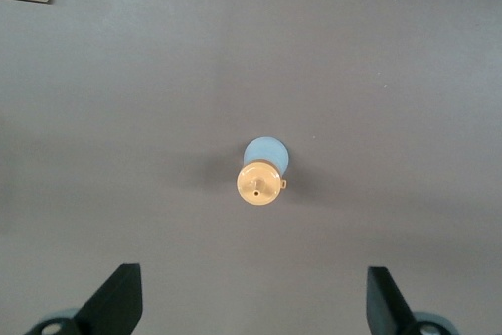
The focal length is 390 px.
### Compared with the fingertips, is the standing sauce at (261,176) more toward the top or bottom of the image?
top

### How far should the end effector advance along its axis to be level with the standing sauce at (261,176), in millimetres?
291 millimetres

